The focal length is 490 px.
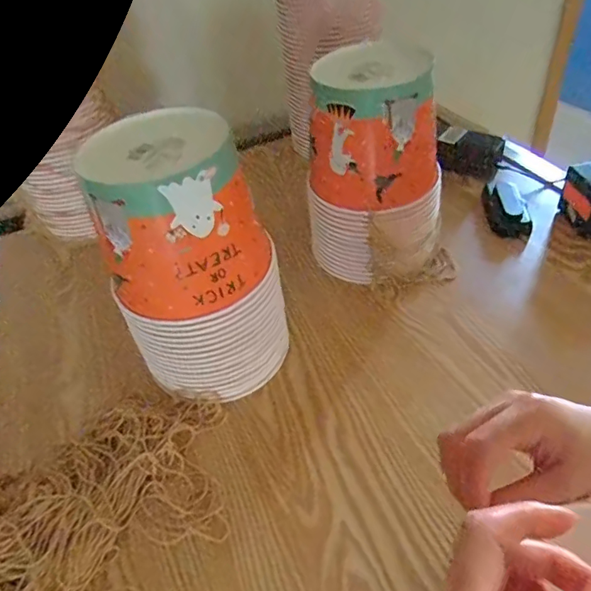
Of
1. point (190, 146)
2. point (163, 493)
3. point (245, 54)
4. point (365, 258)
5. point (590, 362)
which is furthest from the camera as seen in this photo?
point (245, 54)

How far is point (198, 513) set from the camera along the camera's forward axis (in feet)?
1.437

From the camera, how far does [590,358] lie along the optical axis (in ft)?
1.713

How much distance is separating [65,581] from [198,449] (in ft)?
0.487

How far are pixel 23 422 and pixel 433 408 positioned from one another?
43.3cm

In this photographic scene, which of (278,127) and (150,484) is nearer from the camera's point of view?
(150,484)

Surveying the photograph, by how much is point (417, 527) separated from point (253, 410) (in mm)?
192

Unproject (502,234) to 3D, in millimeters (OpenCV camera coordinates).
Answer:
(286, -85, 679)

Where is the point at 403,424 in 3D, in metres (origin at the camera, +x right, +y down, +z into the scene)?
(0.107, 0.127, 0.484)

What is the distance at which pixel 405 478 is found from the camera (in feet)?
1.456

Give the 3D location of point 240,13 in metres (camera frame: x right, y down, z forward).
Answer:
(-0.093, -0.475, 0.828)

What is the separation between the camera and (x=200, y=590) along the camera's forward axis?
0.395 meters

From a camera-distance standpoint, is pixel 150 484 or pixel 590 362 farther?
pixel 590 362

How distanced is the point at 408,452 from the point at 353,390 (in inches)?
3.49

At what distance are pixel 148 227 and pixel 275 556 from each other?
11.32 inches

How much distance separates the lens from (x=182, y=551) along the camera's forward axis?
417 millimetres

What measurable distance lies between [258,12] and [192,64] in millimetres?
174

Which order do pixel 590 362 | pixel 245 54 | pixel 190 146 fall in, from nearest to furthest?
pixel 190 146, pixel 590 362, pixel 245 54

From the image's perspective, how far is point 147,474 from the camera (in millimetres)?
463

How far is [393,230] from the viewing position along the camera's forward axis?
0.568 meters

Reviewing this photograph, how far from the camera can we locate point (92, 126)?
0.673 metres

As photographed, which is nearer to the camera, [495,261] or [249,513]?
[249,513]

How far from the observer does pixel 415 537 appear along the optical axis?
16.07 inches
